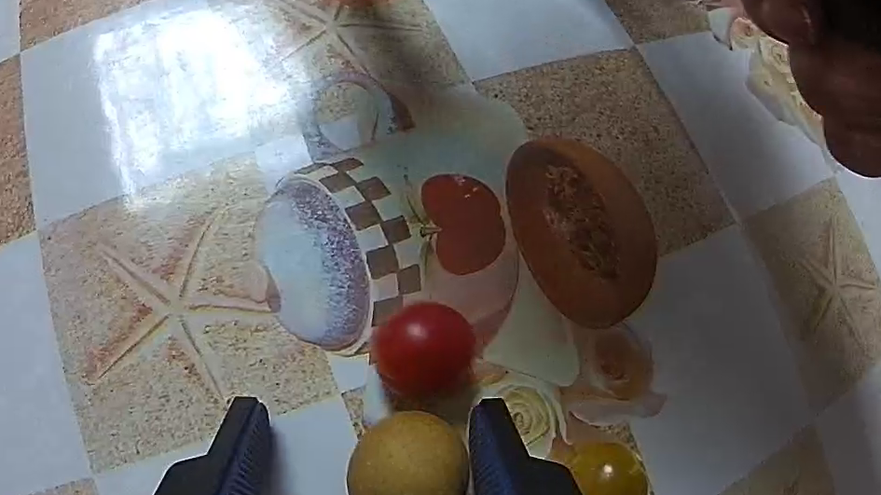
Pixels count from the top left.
Please check if the red cherry tomato @ 422,350's width goes beyond 2 in. Return a boolean.

False

What's the camera's distance to the red cherry tomato @ 422,350?

Depth: 5 in.

